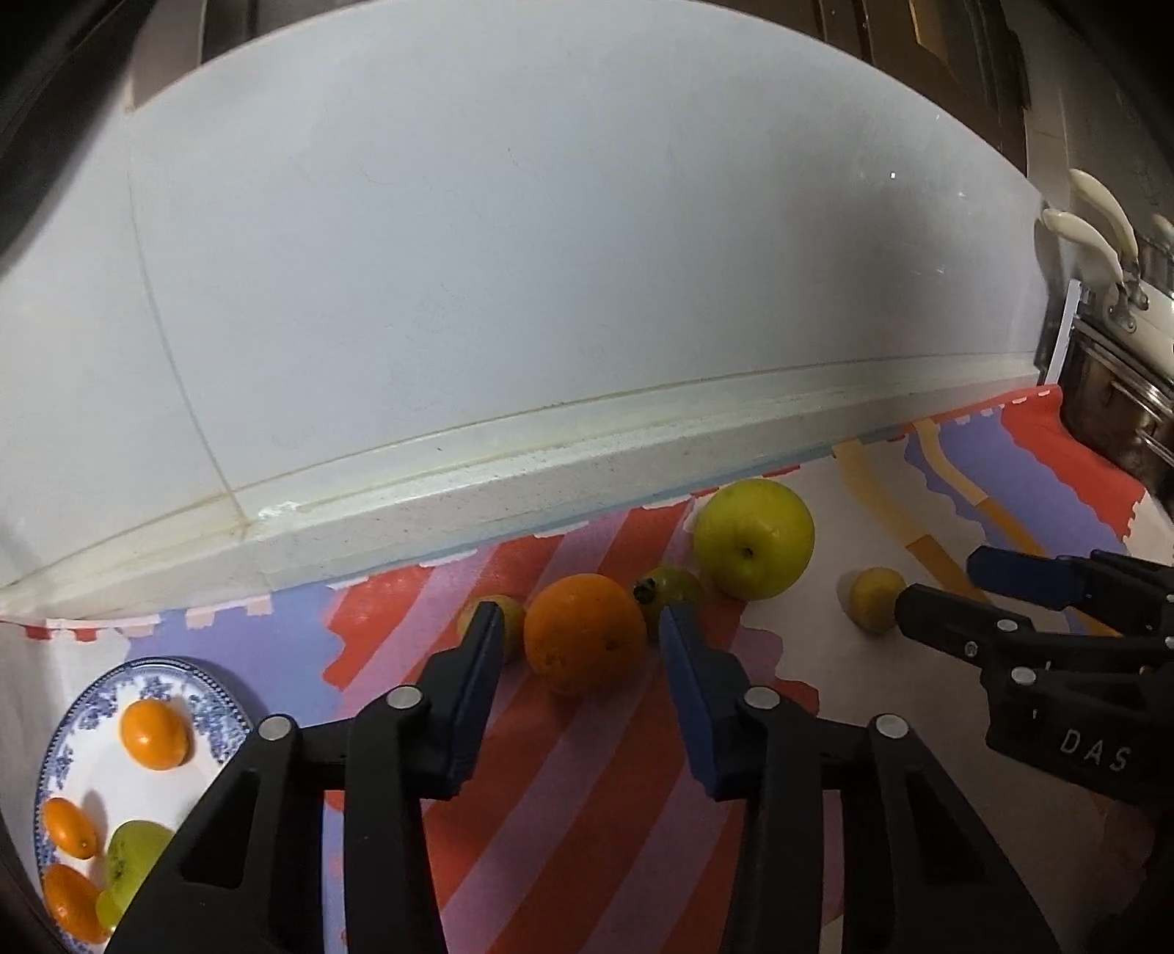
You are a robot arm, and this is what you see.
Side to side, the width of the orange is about 4.0 centimeters.
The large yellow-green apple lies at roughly 15.3 centimeters from the camera.
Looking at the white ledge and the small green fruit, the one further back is the white ledge.
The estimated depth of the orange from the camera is 13.2 centimeters.
